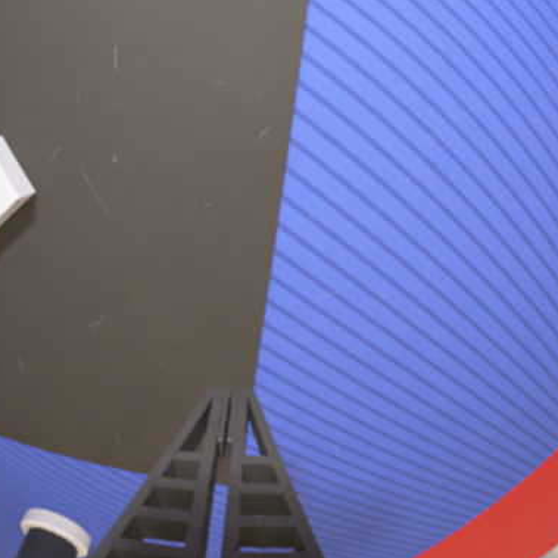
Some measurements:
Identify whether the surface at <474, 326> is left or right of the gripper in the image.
right
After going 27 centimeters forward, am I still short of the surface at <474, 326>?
nope
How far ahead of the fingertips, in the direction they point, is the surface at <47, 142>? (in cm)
12.5 centimeters
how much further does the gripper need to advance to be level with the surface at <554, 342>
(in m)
0.140 meters
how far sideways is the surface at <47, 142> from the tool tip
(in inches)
left: 5.0 inches
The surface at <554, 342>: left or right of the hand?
right
